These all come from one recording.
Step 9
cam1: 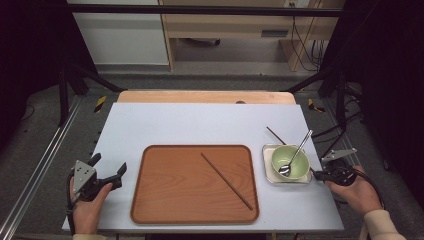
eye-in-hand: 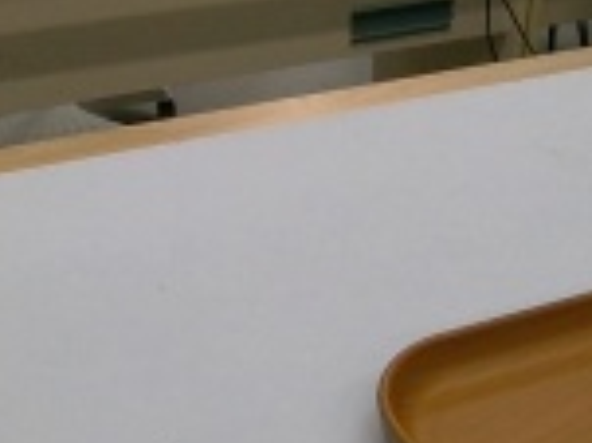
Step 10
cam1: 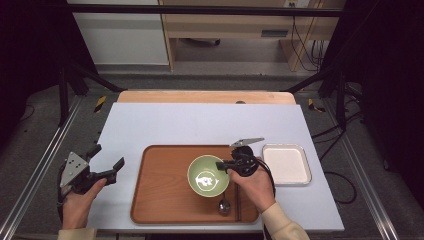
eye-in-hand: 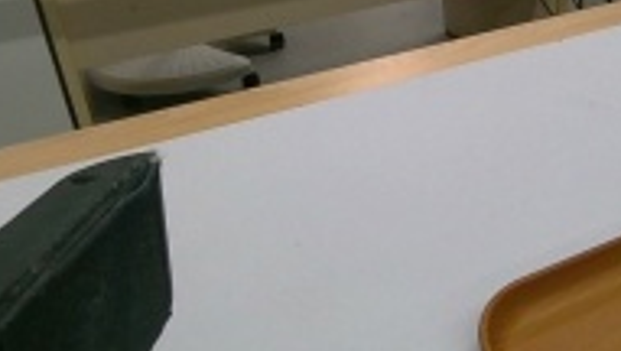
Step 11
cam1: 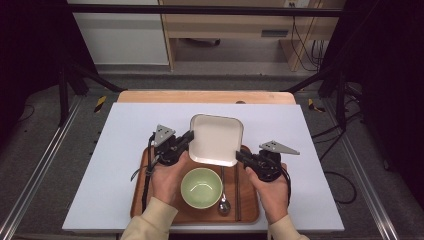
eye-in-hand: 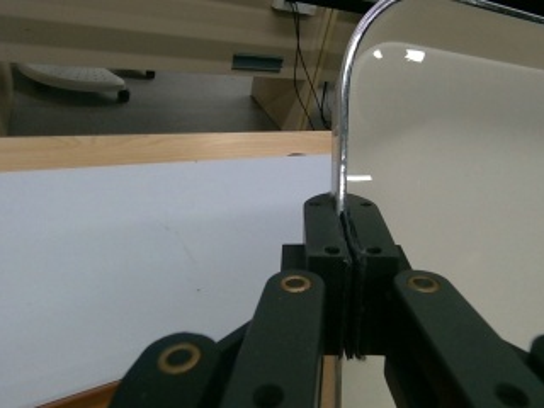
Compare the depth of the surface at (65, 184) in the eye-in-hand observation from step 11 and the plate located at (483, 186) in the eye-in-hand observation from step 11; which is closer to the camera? plate located at (483, 186) in the eye-in-hand observation from step 11
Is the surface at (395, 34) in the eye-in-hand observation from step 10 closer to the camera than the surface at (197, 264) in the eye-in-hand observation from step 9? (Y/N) N
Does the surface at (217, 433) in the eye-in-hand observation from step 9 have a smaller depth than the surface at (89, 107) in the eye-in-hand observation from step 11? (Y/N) Y
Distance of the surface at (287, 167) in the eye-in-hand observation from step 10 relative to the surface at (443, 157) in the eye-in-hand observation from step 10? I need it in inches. 3.3
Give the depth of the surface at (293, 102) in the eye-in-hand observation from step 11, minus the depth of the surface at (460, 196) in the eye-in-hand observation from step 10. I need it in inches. 53.8
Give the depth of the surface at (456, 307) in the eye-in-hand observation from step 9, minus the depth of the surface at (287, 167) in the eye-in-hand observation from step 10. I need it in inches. -3.7
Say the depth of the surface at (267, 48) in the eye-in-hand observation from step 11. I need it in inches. 54.7
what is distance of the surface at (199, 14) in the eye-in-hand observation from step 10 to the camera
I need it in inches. 56.0
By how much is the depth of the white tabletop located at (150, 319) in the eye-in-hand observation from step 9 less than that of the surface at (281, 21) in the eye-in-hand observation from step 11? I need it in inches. 41.3
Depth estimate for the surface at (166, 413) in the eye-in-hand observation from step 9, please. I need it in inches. 9.4
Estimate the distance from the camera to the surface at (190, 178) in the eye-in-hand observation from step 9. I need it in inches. 15.5
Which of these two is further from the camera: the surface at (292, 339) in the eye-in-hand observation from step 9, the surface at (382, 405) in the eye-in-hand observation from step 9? surface at (292, 339) in the eye-in-hand observation from step 9
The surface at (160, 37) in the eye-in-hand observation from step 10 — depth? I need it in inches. 56.1
